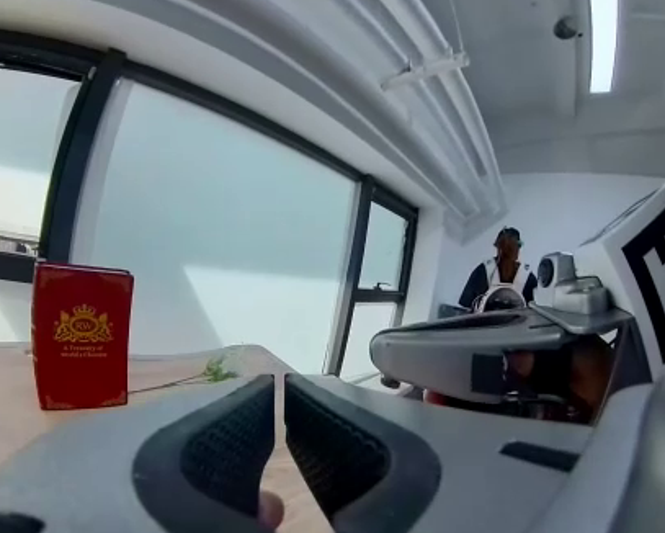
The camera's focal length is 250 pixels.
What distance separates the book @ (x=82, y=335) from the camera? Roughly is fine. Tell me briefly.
Roughly 277 mm.
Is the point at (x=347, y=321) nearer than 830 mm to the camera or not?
No
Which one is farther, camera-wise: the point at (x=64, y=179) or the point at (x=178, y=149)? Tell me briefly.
The point at (x=178, y=149) is more distant.
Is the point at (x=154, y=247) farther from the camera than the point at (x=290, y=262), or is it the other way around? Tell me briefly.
Farther: the point at (x=290, y=262)
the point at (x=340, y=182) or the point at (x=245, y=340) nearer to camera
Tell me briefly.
Looks like the point at (x=245, y=340).
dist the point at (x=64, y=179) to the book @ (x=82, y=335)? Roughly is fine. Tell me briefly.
About 675 mm, straight-line.
